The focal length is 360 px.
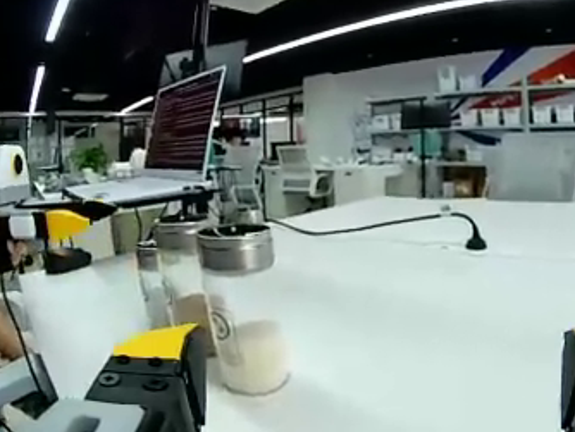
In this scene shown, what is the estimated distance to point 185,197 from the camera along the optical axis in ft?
2.253

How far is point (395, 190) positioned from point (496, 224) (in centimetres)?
352.7

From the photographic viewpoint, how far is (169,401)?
80 mm

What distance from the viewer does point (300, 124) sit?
5.838 metres

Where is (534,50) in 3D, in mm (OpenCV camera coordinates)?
(3406, -2334, 3855)

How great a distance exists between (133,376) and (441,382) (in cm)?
22.8

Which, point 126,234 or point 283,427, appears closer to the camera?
point 283,427

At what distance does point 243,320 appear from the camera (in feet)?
0.797

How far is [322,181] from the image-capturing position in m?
4.007

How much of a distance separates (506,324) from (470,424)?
0.500 ft

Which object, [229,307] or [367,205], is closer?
[229,307]

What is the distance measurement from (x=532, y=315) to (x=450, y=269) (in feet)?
0.605

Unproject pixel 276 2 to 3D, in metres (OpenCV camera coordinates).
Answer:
(-0.228, -2.171, 3.310)

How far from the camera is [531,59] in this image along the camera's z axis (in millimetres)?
3926

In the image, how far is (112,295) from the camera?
46.4 centimetres

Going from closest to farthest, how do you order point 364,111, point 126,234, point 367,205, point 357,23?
1. point 367,205
2. point 126,234
3. point 357,23
4. point 364,111

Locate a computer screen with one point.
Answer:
(188,119)

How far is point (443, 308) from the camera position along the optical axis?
36.0cm
